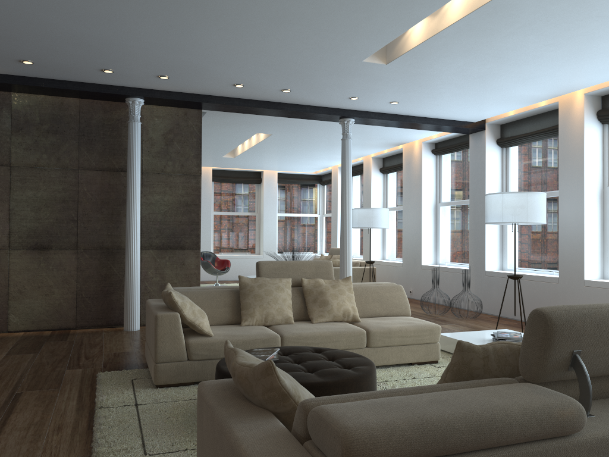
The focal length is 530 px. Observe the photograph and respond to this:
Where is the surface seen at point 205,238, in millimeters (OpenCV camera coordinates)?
(-2618, 275, 13942)

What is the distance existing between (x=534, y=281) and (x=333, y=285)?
3691 millimetres

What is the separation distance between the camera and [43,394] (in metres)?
3.89

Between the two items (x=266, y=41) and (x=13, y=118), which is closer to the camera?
(x=266, y=41)

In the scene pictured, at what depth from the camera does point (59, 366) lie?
472 centimetres

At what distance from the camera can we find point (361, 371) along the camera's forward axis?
10.6ft

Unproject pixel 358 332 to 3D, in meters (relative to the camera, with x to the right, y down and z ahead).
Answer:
(0.47, 0.90, 4.57)

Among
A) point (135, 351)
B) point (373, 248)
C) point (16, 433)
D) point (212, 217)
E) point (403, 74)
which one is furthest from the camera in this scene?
point (212, 217)

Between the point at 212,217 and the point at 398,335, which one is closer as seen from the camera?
the point at 398,335

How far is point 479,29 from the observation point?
4595 mm

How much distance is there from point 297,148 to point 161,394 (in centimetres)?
757

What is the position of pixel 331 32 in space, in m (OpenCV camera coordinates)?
(0.24, -1.74, 4.69)

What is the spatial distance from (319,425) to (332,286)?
11.9 feet

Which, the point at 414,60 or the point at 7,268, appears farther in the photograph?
the point at 7,268

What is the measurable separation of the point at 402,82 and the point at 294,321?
3.12 meters

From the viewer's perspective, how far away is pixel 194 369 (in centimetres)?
408

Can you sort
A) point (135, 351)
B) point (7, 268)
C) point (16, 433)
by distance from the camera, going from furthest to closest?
point (7, 268)
point (135, 351)
point (16, 433)

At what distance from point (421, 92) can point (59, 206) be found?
4.72 metres

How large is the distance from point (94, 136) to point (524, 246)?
6289 millimetres

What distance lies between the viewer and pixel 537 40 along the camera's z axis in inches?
190

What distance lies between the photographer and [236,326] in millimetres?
4579

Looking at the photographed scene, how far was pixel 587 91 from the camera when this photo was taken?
6.57m

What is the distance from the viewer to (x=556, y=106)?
7.22 meters
